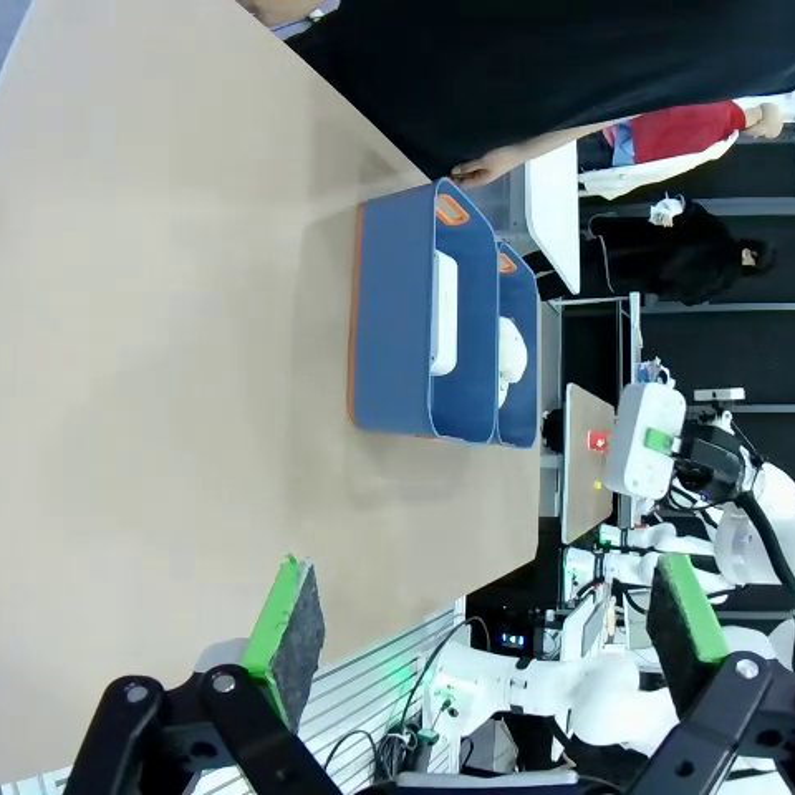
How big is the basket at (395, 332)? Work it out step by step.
True size: about 25.2 cm
Edge pixels: (422, 434), (429, 186)
Size in pixels = sqrt((429 - 422)^2 + (434 - 186)^2) = 248 px
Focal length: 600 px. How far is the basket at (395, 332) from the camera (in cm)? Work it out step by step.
Distance from the camera = focal length * true size / size in pixels = 600 * 25.2 / 248 = 61.0 cm
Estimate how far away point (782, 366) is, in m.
4.11
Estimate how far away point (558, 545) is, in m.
2.17
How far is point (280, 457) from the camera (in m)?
0.50
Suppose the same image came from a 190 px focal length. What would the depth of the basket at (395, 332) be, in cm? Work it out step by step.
Distance from the camera = focal length * true size / size in pixels = 190 * 25.2 / 248 = 19.3 cm
